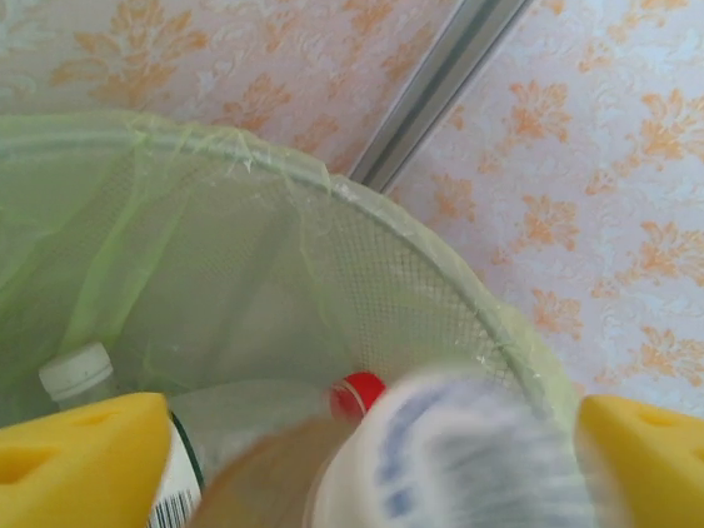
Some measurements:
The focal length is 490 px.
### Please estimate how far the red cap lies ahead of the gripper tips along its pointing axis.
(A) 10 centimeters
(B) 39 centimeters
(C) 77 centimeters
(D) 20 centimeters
A

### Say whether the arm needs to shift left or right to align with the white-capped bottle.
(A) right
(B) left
B

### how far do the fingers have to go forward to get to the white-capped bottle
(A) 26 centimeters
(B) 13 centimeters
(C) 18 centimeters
B

